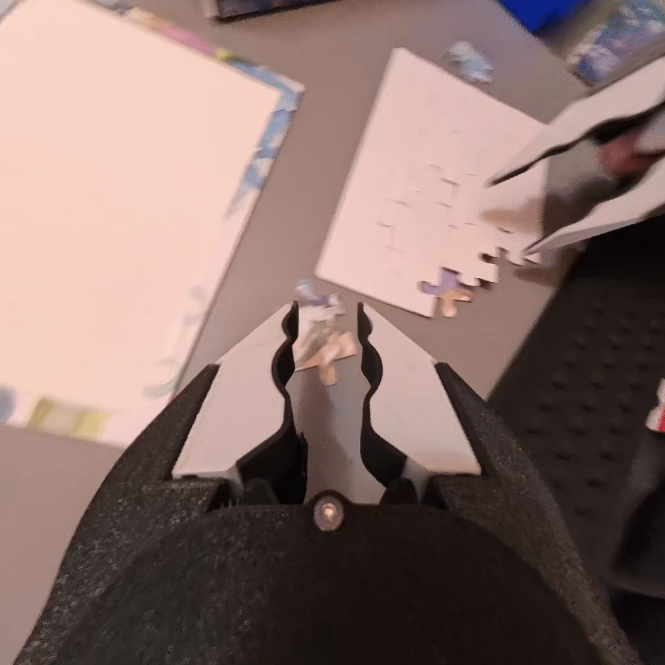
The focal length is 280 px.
The image puts the spot at pixel [7, 523] at a depth of 13.4cm.
Of the spot at pixel [384, 431] and the spot at pixel [403, 619], the one in front from the camera's view is the spot at pixel [403, 619].
From the lens, the spot at pixel [62, 458] is about 14.5cm away.
The z-distance from the camera to the spot at pixel [528, 386] is 20.2cm.
